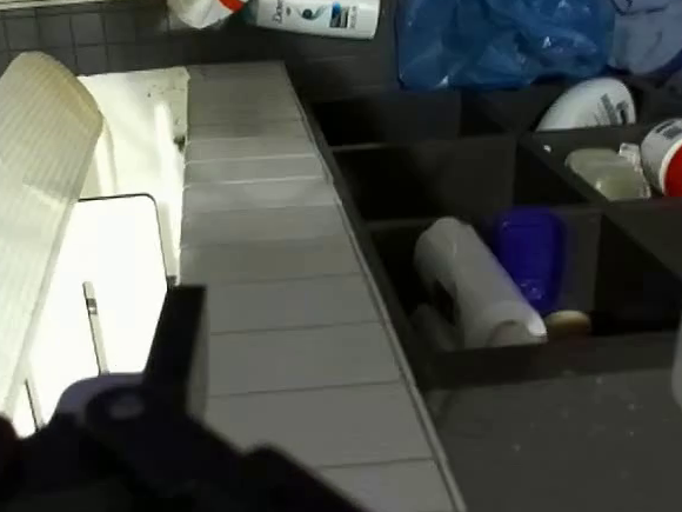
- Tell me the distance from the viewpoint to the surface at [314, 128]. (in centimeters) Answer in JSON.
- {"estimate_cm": 102.8}
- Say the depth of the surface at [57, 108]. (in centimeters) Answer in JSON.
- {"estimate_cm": 110.9}
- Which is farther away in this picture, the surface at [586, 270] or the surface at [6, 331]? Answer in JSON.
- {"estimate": "surface at [586, 270]"}
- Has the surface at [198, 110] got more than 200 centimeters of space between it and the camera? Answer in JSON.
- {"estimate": false}
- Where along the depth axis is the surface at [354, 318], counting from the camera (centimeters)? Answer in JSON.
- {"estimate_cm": 58.7}
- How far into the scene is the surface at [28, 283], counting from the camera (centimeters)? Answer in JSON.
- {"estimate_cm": 71.0}
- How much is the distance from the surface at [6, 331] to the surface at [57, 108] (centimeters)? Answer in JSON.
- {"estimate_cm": 55.2}
